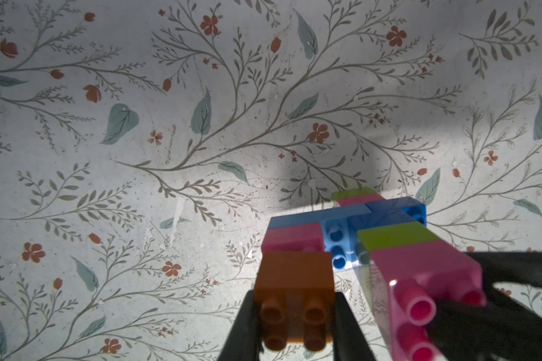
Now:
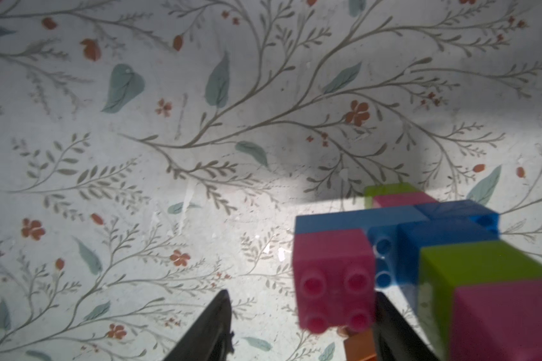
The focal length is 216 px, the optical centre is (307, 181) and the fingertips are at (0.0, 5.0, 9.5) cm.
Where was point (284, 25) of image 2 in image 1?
[254, 67]
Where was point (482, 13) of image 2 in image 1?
[408, 52]
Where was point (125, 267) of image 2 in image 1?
[120, 281]
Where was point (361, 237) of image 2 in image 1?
[317, 227]
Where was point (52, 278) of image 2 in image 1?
[50, 298]
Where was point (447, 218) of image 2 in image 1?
[385, 210]
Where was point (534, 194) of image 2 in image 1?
[470, 190]
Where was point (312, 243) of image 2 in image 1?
[277, 236]
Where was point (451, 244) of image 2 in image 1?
[377, 227]
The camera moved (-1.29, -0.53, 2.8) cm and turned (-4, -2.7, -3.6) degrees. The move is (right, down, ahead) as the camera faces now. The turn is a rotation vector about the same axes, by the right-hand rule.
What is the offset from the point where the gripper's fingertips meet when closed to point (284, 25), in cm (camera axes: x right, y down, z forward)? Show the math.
In image 1: (254, 67)
Lens distortion: small
Without the rotation = (254, 67) rotated by (4, 2.7, 3.6) degrees = (271, 45)
Parallax in y = 45 − 25 = 20 px
Pixels from centre = 45 − 181 = -136 px
Depth = (focal length × move down − pixels from centre × move ahead) / parallax = (216 × (-0.53) − (-136) × 2.8) / 20 = (-114.48 − (-380.8)) / 20 = 266.32 / 20 = 13.3 cm
Right of the camera ≈ -1.4 cm
Down from the camera ≈ -9.0 cm
Offset = (right, down, depth) − fingertips = (-1.4, -9.0, 13.3) − (0.0, 5.0, 9.5) = (-1.4, -14.0, 3.8) cm
Would closing now pinch that exact spot? no
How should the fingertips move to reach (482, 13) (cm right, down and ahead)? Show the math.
In image 1: (408, 52)
Lens distortion: small
Without the rotation = (408, 52) rotated by (4, 2.7, 3.6) degrees = (435, 35)
Parallax in x = 435 − 482 = -47 px
Pixels from centre = 435 − 307 = 128 px
Depth = (focal length × move right − pixels from centre × move ahead) / parallax = (216 × (-1.29) − 128 × 2.8) / (-47) = (-278.64 − 358.4) / (-47) = -637.04 / (-47) = 13.6 cm
Right of the camera ≈ 11.1 cm
Down from the camera ≈ -9.9 cm
Offset = (right, down, depth) − fingertips = (11.1, -9.9, 13.6) − (0.0, 5.0, 9.5) = (11.1, -14.9, 4.1) cm
Would closing now pinch that exact spot? no
